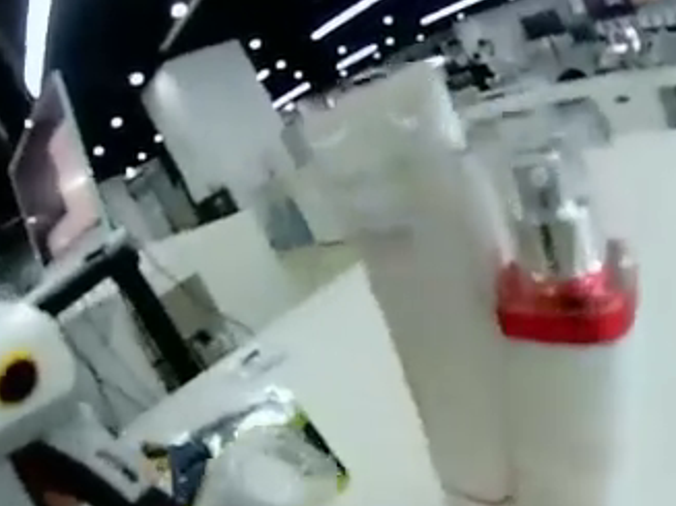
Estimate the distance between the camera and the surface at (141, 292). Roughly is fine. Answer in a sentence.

The camera's distance to the surface at (141, 292) comes out to 27 inches.

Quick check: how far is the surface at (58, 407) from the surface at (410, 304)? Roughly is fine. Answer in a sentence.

The distance of the surface at (58, 407) from the surface at (410, 304) is about 6 inches.

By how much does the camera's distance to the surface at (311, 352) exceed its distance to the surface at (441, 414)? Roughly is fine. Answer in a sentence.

The depth gap between the surface at (441, 414) and the farther surface at (311, 352) is 11 inches.

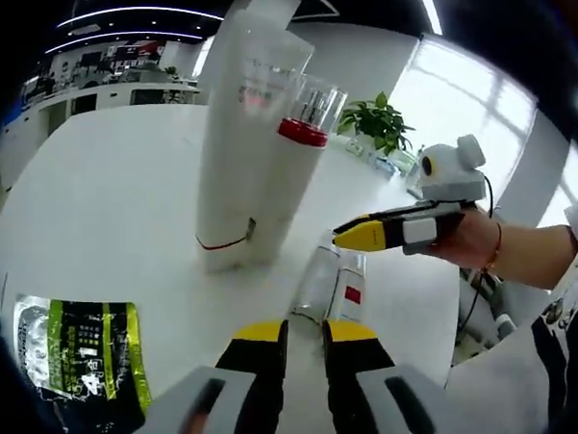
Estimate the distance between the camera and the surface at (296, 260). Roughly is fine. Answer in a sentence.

The camera's distance to the surface at (296, 260) comes out to 8 inches.

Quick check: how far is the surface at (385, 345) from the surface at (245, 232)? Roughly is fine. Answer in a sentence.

The distance of the surface at (385, 345) from the surface at (245, 232) is about 7 inches.

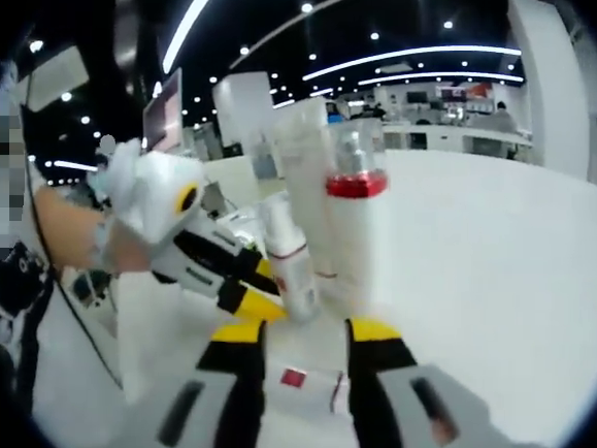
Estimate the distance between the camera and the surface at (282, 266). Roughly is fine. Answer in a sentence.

The camera's distance to the surface at (282, 266) comes out to 6 inches.

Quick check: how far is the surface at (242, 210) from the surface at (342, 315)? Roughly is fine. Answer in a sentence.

The distance of the surface at (242, 210) from the surface at (342, 315) is about 16 inches.

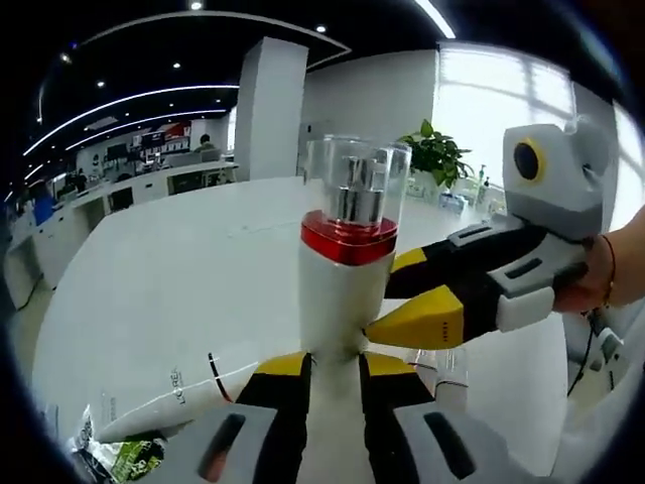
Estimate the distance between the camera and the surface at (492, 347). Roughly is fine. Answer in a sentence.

The camera's distance to the surface at (492, 347) comes out to 7 inches.

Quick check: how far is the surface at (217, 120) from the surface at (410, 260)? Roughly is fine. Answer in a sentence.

The distance of the surface at (217, 120) from the surface at (410, 260) is about 231 inches.

